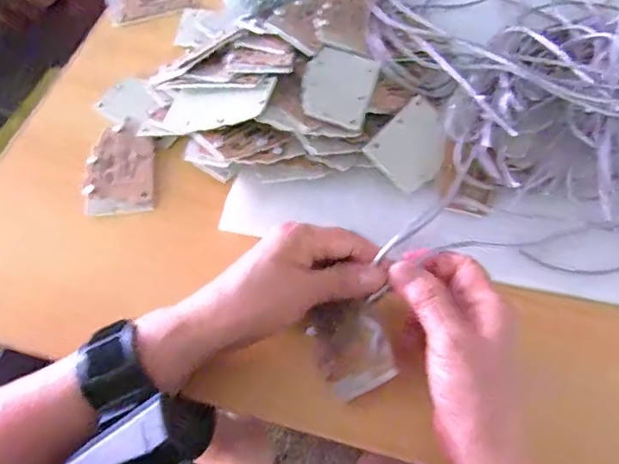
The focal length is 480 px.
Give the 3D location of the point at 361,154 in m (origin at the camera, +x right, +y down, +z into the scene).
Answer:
(0.042, -0.062, 0.381)

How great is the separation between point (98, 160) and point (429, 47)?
306 millimetres

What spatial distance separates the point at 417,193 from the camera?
37.8 centimetres

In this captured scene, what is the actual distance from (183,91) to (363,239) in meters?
0.209

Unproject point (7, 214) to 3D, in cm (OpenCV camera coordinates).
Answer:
(-24.1, -1.4, 39.4)

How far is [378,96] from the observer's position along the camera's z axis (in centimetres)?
40.3

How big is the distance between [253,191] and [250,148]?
0.110ft

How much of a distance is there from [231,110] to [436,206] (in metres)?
0.175

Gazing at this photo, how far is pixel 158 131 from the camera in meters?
0.407

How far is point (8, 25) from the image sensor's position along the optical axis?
1.103 metres

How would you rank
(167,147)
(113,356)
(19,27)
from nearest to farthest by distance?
(113,356) → (167,147) → (19,27)

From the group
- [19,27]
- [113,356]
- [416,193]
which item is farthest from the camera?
[19,27]

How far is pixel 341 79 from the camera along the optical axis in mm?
395

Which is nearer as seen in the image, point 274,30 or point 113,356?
point 113,356

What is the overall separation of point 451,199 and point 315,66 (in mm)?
157

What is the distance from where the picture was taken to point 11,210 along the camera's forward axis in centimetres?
39.6

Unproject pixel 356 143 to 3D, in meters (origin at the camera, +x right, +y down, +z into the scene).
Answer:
(0.037, -0.070, 0.380)

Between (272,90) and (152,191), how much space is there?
127 millimetres

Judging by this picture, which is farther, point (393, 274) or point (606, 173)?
point (606, 173)

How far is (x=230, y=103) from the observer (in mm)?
377

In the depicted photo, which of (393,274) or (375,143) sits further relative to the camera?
(375,143)

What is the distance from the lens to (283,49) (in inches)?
16.06

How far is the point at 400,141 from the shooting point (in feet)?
1.274
